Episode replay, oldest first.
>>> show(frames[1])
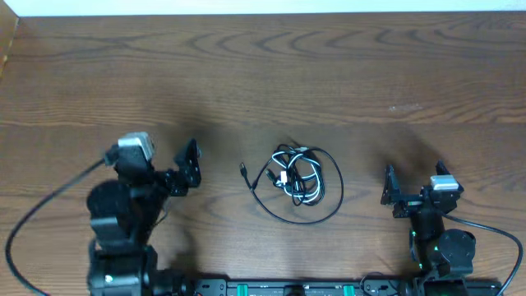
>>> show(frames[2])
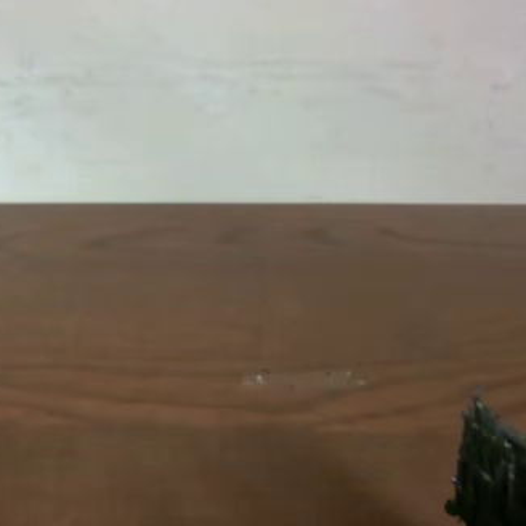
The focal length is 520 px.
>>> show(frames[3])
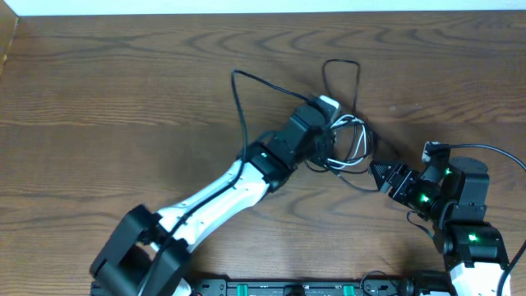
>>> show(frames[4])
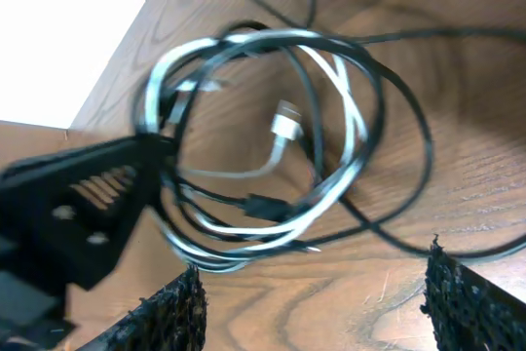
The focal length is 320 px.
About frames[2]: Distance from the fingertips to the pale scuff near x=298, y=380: 26.5 centimeters.
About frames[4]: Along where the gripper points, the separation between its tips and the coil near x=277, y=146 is 22.6 centimeters.
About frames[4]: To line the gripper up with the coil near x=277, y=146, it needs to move 2.7 centimeters left.
